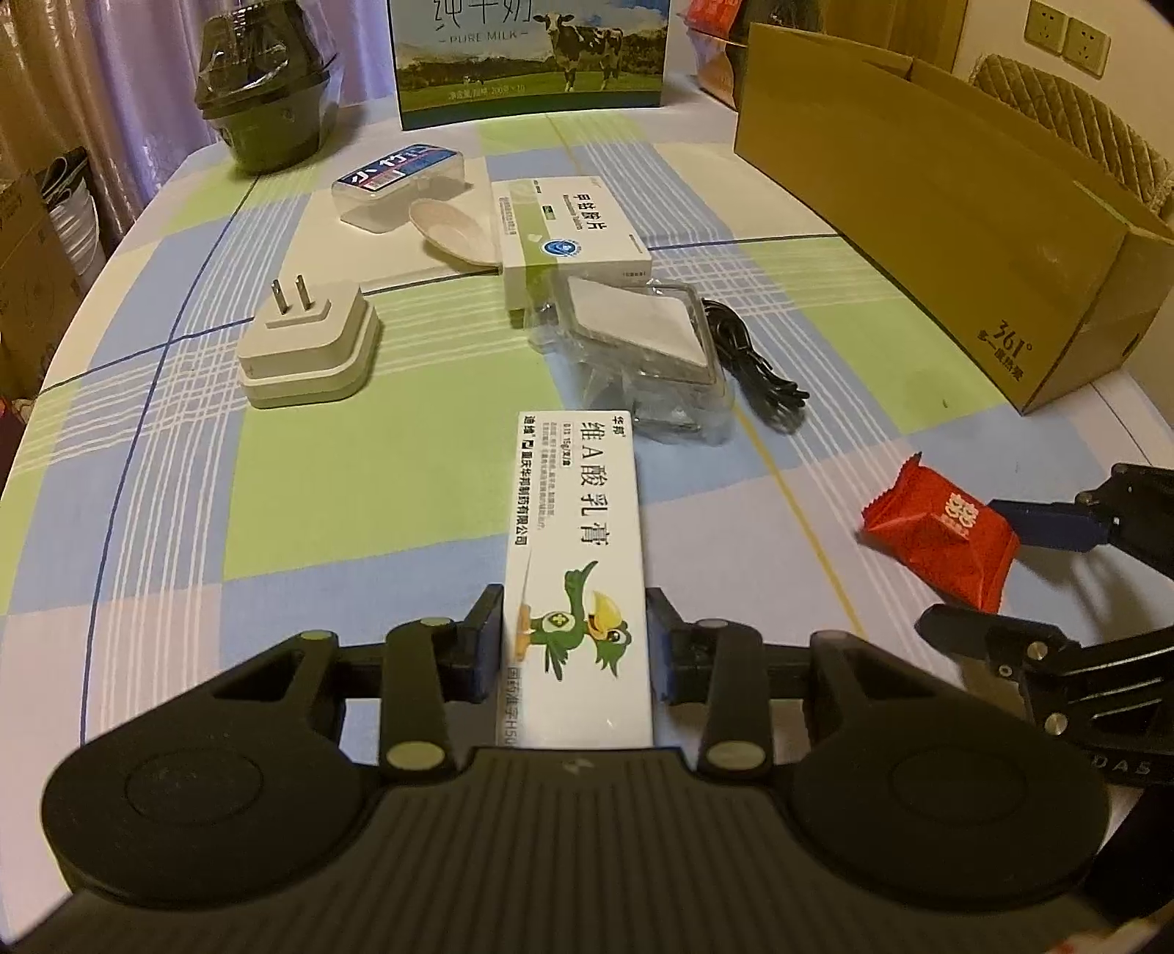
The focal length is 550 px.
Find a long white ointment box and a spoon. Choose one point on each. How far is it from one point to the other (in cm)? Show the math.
Long white ointment box: pixel (579, 529), depth ≈ 15.7 cm
Spoon: pixel (456, 231), depth ≈ 30.2 cm
Gap in the image plane ≈ 17.5 cm
Depth gap = 30.2 − 15.7 = 14.5 cm
Straight-line distance = √(gap in the image plane² + depth gap²) = √(17.5² + 14.5²) = 22.7 cm
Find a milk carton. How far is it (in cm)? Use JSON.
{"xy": [529, 52], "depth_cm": 41.9}
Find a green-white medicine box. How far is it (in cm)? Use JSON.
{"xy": [565, 235], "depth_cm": 26.0}
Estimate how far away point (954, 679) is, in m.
0.153
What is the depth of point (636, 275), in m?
0.250
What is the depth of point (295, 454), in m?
0.213
